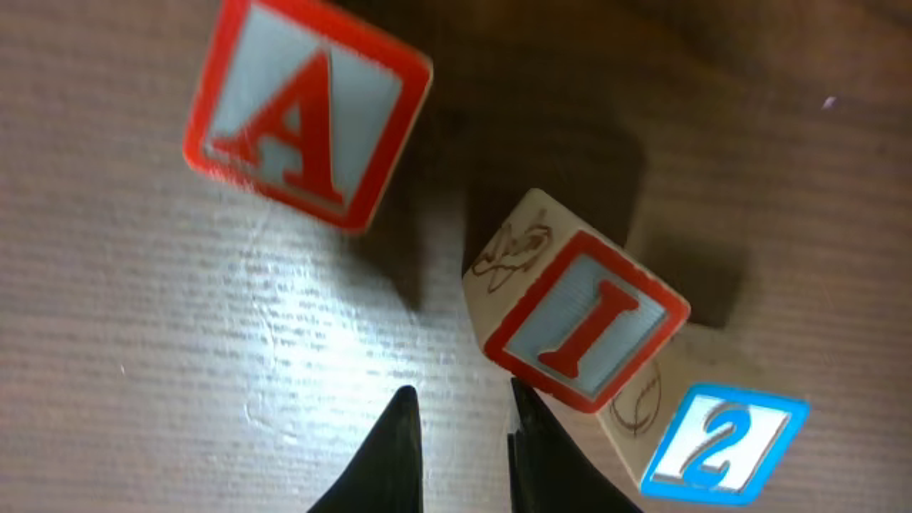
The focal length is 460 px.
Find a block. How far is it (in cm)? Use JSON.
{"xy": [574, 314], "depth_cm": 8.6}
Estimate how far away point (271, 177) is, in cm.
6.9
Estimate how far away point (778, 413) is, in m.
0.097
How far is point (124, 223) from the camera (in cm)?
9.9
